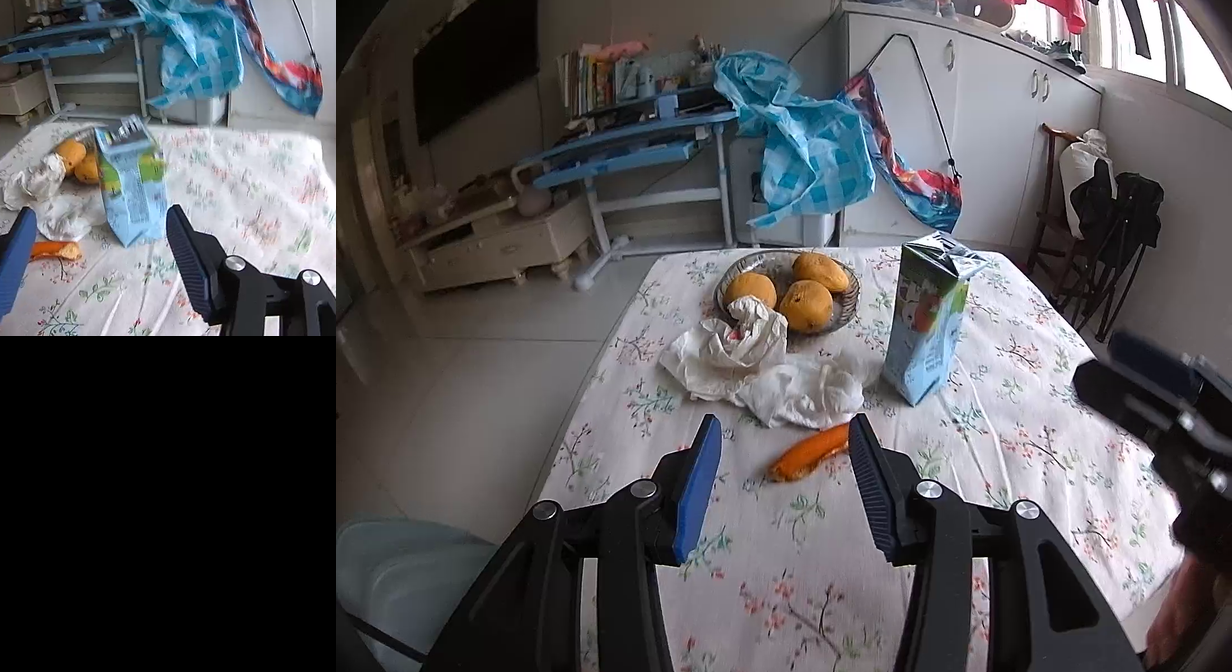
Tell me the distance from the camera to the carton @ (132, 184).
9.6 inches
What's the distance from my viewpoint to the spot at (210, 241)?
3.8 inches
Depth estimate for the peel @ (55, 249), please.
9.9 inches
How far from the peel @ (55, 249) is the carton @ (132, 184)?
4.2 inches
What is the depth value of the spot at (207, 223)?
11.8 inches
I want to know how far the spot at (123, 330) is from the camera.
7.8 inches
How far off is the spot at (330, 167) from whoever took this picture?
42.2 inches
